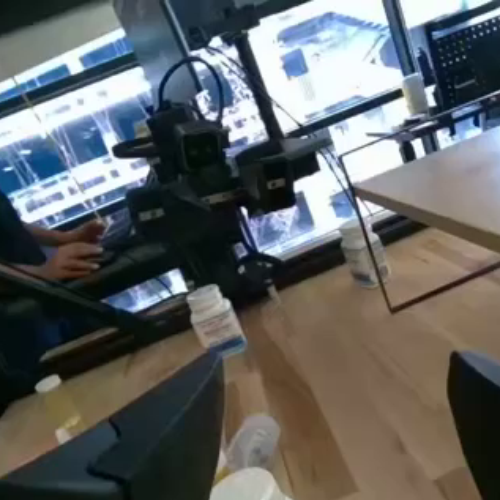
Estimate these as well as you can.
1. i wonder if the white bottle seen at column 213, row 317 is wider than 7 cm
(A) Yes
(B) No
B
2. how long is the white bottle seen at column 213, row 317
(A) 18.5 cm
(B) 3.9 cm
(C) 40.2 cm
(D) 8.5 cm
D
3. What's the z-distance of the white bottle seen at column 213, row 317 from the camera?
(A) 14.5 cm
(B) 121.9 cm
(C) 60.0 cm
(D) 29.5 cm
C
